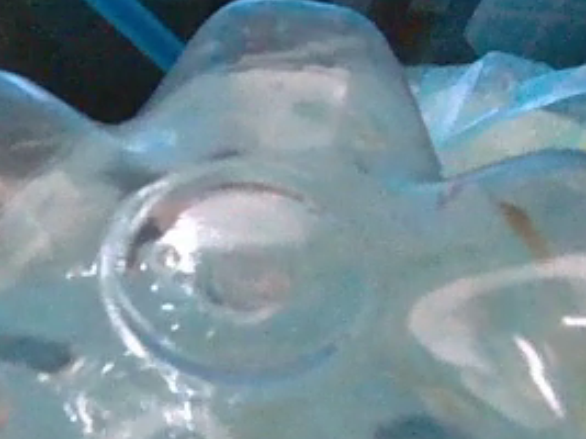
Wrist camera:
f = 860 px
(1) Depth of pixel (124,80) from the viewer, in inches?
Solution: Roughly 16.6 inches.
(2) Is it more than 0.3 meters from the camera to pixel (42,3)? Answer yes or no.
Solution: Yes.
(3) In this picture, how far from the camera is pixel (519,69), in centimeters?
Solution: Roughly 26.9 centimeters.
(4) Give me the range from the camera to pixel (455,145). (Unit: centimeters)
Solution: Roughly 26.1 centimeters.
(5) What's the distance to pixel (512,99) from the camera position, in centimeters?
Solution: Roughly 26.6 centimeters.
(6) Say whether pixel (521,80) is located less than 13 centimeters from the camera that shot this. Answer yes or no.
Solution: No.
